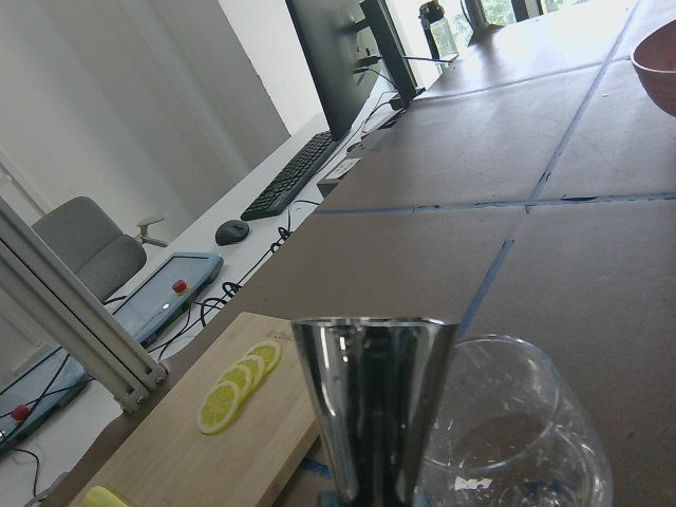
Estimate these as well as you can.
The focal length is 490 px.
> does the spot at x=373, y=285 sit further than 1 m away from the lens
no
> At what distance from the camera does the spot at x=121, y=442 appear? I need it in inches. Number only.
23.4
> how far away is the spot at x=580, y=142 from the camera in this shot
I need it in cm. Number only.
66.6
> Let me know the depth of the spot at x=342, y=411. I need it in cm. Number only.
10.9
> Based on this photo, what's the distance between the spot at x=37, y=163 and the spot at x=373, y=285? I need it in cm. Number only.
224.6
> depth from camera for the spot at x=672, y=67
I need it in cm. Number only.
61.1
